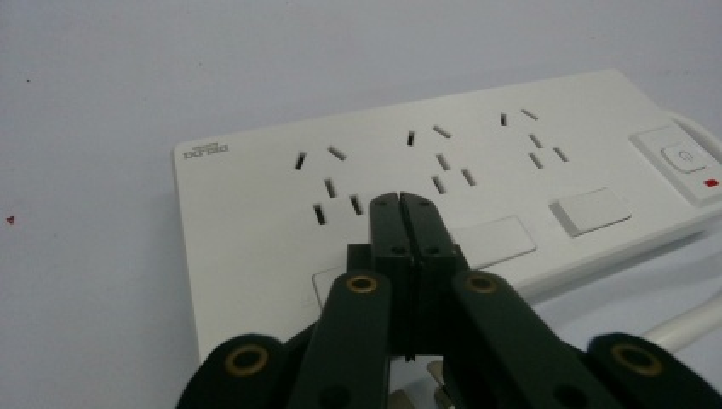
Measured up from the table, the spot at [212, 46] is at 0.0cm.
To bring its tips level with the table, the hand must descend 3.2cm.
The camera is 12.9cm above the table.
